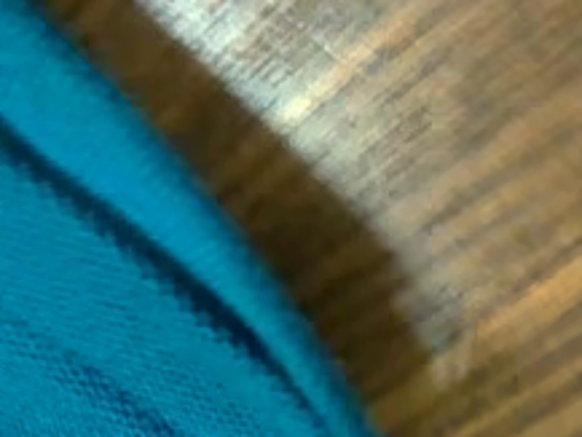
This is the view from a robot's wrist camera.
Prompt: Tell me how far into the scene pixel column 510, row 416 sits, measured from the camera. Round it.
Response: It's roughly 3 in from the lens.

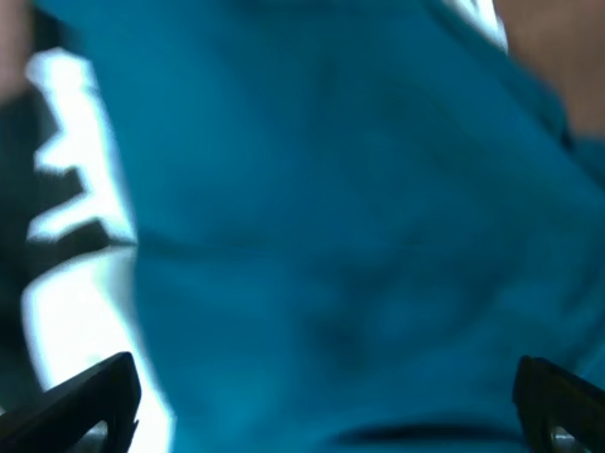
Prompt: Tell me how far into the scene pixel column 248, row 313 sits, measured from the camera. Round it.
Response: It's roughly 6 in from the lens.

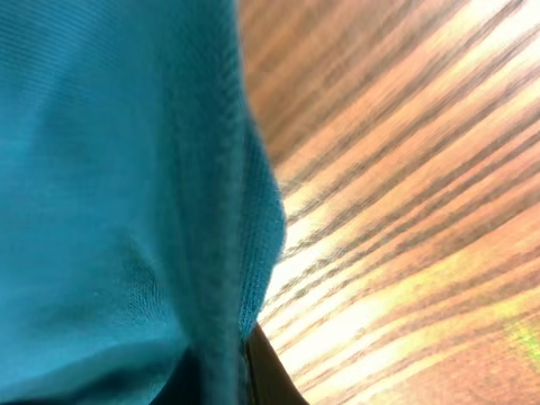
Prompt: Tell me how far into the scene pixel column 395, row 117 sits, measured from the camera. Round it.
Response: It's roughly 3 in from the lens.

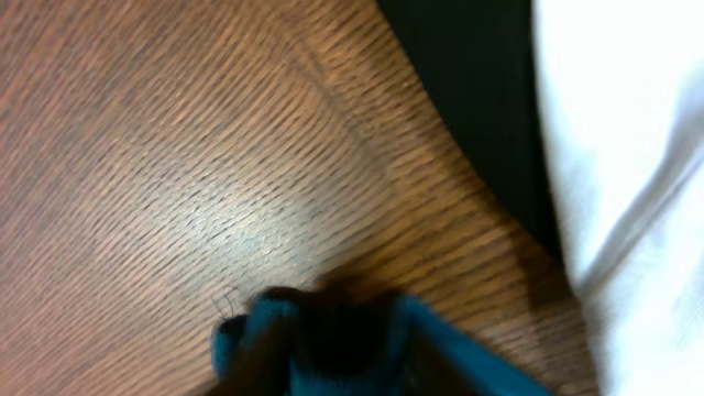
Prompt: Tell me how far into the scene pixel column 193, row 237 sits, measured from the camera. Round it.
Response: It's roughly 4 in from the lens.

